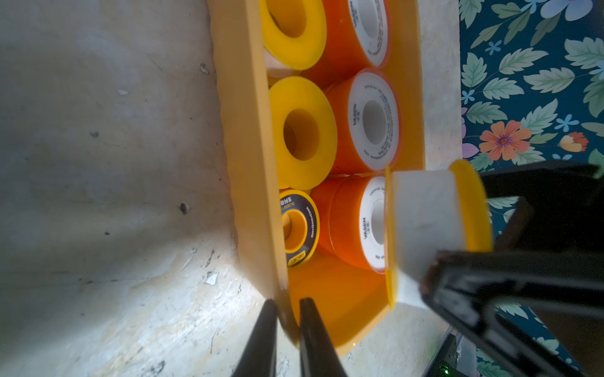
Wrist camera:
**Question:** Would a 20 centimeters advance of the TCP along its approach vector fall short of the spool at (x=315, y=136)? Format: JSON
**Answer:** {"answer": false}

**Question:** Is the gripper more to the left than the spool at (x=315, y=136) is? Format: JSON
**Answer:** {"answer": true}

